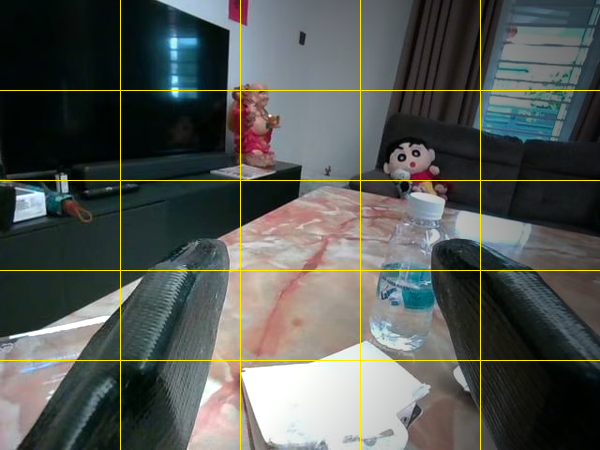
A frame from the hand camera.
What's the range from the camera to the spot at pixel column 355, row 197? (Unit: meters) 0.874
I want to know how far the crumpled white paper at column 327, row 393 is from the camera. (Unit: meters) 0.250
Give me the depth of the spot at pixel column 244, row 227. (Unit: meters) 0.595
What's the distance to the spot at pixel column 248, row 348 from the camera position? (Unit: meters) 0.310
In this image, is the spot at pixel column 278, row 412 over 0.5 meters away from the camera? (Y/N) N
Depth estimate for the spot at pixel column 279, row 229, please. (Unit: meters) 0.600
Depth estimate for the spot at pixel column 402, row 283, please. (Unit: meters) 0.310
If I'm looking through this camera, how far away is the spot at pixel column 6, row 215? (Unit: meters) 0.854
